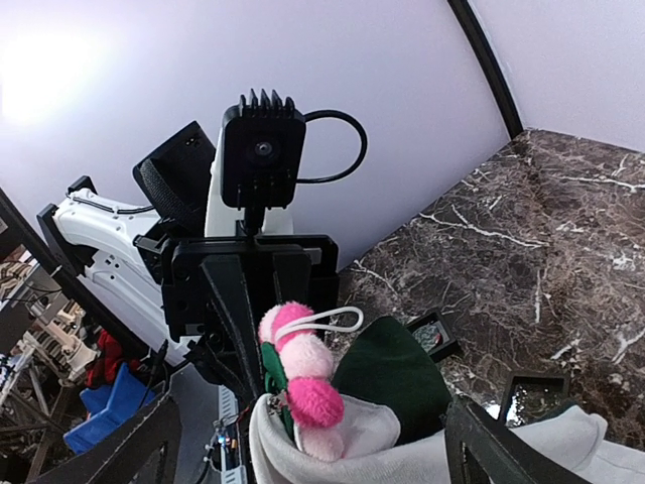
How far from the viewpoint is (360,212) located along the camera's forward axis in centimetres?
69.0

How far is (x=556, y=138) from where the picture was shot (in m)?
0.566

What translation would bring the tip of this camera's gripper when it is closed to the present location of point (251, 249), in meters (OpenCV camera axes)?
(-0.032, -0.048, 0.084)

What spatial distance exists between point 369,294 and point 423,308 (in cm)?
11.7

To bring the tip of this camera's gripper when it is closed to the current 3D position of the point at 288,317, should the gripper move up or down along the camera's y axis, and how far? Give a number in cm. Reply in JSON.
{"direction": "up", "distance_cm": 2.6}

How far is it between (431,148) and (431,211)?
0.139m

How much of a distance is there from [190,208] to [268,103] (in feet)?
0.403

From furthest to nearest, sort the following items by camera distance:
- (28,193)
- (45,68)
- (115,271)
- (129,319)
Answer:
(129,319) > (28,193) > (45,68) > (115,271)

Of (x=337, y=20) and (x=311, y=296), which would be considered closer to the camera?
(x=311, y=296)

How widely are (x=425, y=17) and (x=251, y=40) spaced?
1.185 feet

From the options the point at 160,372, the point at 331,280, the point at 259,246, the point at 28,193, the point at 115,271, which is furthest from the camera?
the point at 160,372

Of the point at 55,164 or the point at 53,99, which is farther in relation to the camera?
the point at 55,164

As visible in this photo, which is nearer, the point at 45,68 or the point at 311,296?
the point at 311,296

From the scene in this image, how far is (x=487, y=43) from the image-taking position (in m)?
0.609

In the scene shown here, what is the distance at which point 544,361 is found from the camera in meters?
0.303

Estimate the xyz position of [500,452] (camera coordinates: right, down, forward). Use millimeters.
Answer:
(43, 48, 61)

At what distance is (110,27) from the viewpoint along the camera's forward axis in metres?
0.464

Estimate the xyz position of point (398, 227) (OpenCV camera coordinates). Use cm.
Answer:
(18.2, -3.3, 72.1)

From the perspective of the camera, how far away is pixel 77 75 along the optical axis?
48.0cm

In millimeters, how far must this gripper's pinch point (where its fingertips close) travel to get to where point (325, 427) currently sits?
6

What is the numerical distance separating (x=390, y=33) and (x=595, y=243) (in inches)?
20.55

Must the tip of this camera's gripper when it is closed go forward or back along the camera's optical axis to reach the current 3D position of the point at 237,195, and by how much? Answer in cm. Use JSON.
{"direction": "forward", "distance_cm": 6.4}

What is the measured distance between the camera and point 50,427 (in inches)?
89.00

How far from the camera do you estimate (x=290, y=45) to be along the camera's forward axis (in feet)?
1.824

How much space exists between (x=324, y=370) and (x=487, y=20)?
782 mm

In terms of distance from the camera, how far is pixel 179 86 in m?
0.538

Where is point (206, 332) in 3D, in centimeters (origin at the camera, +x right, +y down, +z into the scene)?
(-6.1, 5.1, 18.6)
